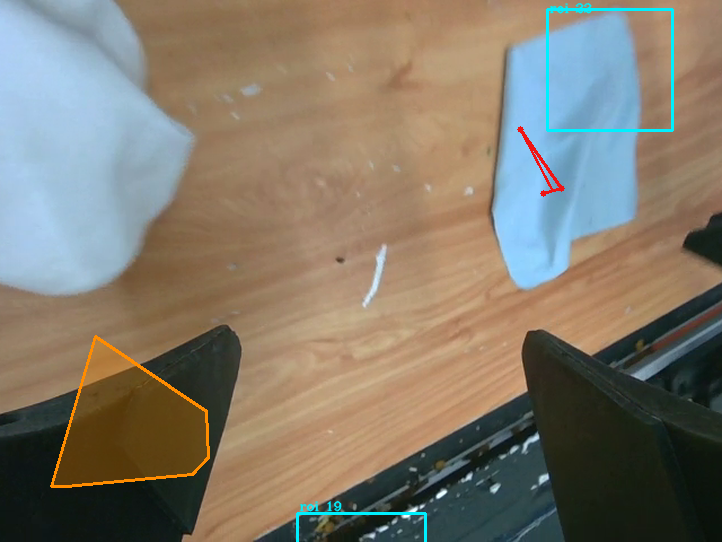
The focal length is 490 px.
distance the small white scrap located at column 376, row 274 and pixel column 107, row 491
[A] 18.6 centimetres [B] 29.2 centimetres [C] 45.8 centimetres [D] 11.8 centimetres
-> [A]
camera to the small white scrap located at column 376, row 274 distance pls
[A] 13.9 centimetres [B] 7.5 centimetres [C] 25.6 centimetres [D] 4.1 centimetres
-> [C]
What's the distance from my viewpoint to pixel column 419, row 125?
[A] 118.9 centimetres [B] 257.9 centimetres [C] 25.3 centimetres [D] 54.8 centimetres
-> [C]
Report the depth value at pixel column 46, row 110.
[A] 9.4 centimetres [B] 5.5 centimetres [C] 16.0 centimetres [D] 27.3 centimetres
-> [C]
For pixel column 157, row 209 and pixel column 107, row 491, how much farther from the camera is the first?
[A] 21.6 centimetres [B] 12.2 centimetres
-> [B]
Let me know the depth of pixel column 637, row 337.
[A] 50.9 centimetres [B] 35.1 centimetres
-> [B]
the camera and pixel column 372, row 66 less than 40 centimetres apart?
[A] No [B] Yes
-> [B]
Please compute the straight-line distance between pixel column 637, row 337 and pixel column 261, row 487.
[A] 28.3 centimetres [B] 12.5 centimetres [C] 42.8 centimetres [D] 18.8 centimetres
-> [A]
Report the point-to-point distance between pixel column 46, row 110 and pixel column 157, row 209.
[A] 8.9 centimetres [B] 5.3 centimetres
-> [B]
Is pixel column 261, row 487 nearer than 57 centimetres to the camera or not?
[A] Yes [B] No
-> [A]
